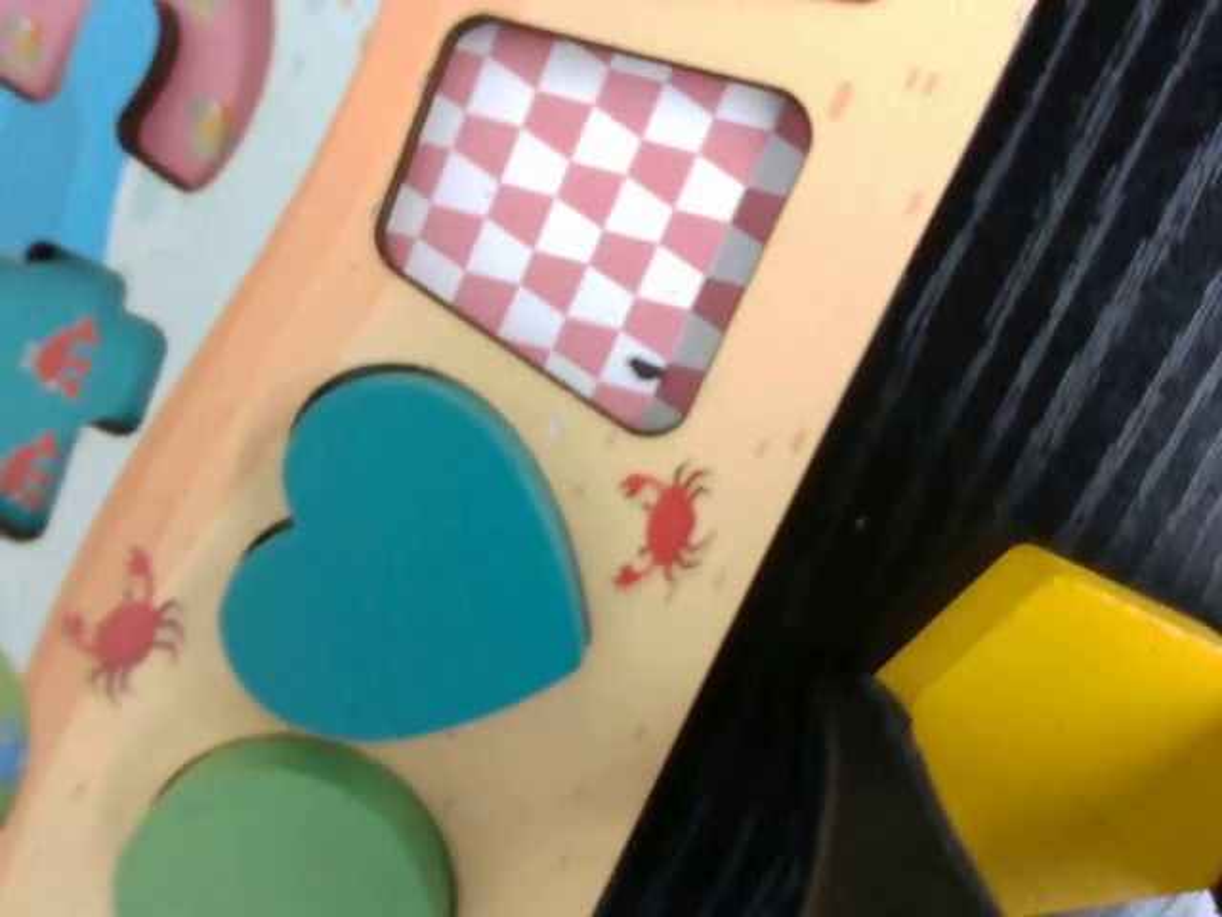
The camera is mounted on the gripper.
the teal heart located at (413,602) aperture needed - 3 cm
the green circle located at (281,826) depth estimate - 11 cm
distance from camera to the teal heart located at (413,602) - 11 cm
